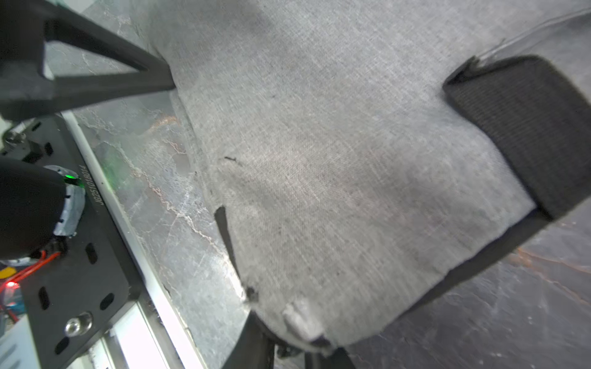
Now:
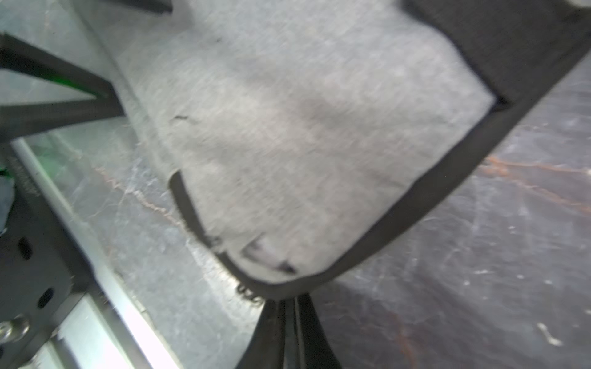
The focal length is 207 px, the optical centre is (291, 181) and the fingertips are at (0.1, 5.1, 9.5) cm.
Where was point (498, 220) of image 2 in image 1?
[518, 308]
